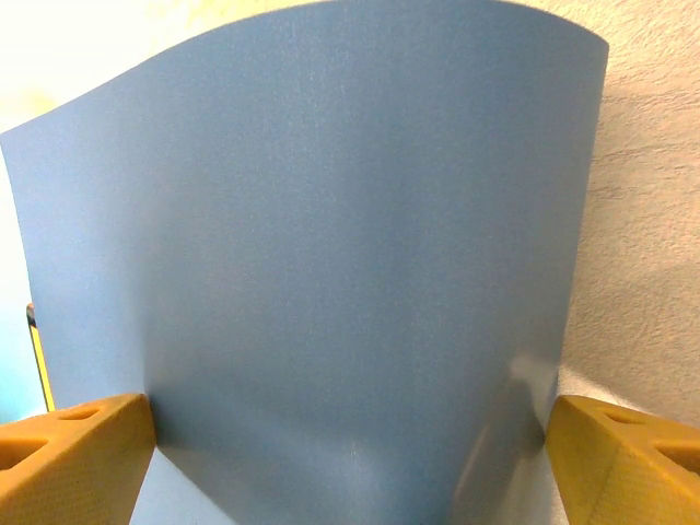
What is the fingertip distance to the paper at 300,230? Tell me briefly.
The paper at 300,230 is 0.054 m away.

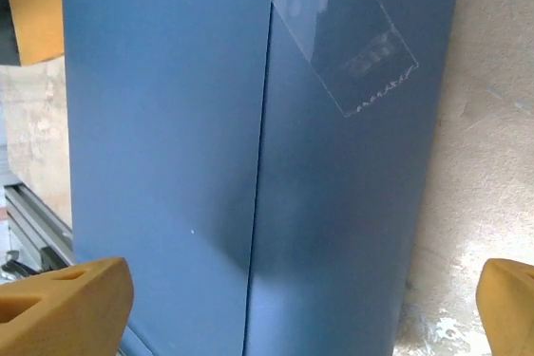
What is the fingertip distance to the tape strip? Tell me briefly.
The tape strip is 0.060 m away.

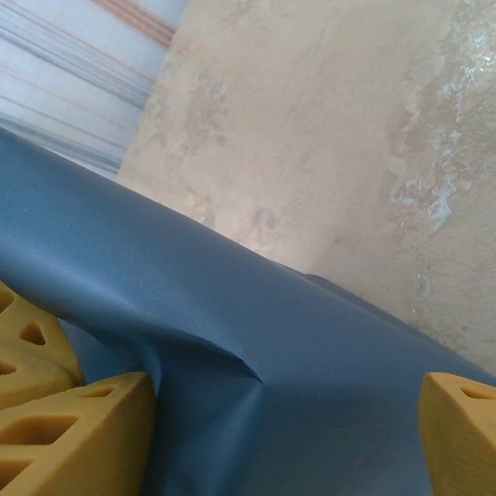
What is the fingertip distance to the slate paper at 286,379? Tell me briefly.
The slate paper is 0.017 m away.

